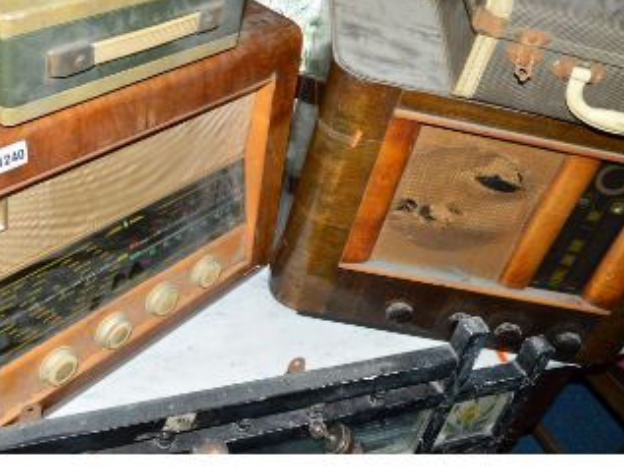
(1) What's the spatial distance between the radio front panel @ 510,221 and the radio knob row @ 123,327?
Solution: They're about 47.3cm apart.
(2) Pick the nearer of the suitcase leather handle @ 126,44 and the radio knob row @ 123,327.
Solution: The suitcase leather handle is nearer.
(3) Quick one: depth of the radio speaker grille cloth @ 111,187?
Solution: The radio speaker grille cloth @ 111,187 sits about 107.8cm away.
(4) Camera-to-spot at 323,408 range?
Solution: I'd estimate 110.3cm.
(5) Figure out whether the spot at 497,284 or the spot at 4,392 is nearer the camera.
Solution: Closer: the spot at 4,392
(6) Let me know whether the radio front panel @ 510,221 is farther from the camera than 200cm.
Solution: No
